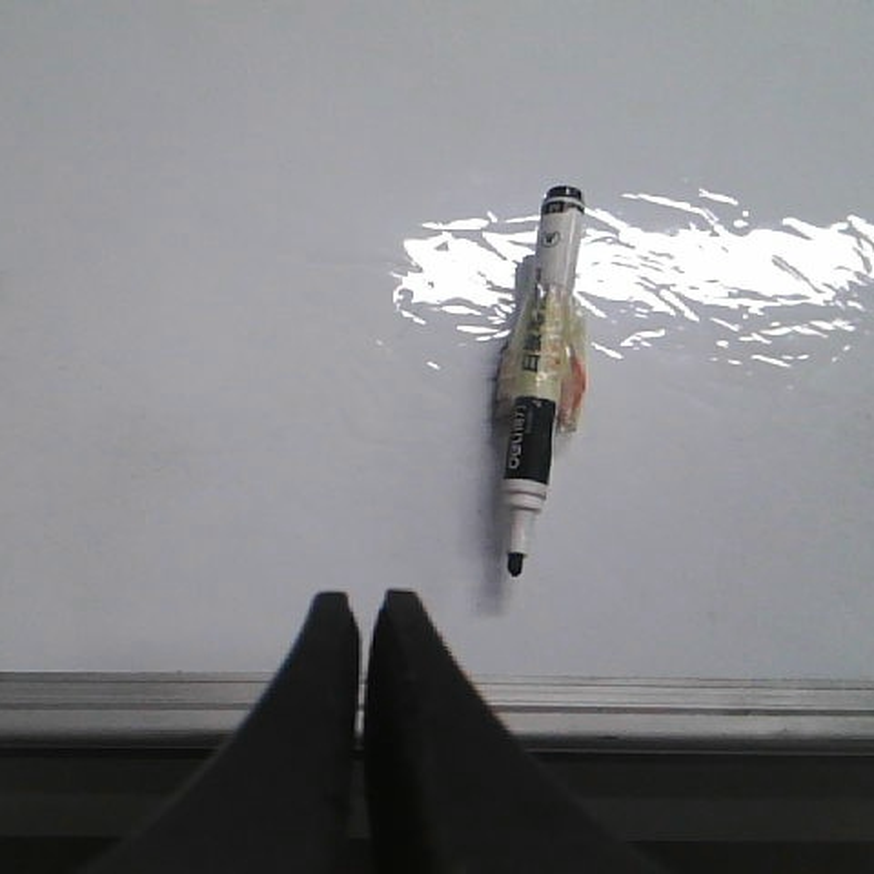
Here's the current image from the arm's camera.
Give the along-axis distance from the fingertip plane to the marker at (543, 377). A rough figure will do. 18 centimetres
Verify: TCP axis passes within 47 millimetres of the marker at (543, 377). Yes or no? No
